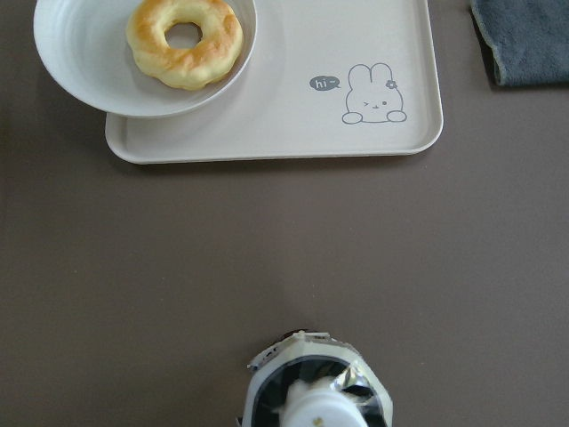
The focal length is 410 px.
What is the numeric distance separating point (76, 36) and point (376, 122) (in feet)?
0.965

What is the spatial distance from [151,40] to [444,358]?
367 mm

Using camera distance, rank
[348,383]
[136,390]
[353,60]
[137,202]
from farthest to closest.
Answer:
[353,60], [137,202], [136,390], [348,383]

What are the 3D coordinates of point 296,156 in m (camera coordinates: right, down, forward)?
(0.010, -0.050, 0.369)

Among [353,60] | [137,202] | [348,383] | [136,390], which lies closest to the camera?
[348,383]

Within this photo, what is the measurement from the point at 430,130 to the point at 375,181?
7.1 cm

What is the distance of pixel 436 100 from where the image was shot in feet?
1.248

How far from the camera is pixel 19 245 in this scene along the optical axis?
0.357 metres

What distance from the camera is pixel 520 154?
0.371 m

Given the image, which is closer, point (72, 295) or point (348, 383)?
point (348, 383)

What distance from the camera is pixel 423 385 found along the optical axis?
1.062 ft

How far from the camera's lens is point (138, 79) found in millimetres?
383

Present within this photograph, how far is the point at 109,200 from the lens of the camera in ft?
1.203

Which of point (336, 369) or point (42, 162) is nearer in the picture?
point (336, 369)

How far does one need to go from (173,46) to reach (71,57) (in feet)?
0.304

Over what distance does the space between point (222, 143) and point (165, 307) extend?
0.152 m

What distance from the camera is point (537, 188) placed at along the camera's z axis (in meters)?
0.363

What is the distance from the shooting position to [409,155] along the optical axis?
14.68 inches

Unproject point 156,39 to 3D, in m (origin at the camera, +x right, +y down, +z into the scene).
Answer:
(-0.115, -0.154, 0.366)

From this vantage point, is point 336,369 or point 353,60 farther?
point 353,60

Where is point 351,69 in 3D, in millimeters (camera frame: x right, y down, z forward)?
(63, -137, 395)

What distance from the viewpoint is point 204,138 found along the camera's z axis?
379 millimetres

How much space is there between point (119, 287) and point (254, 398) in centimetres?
22.4
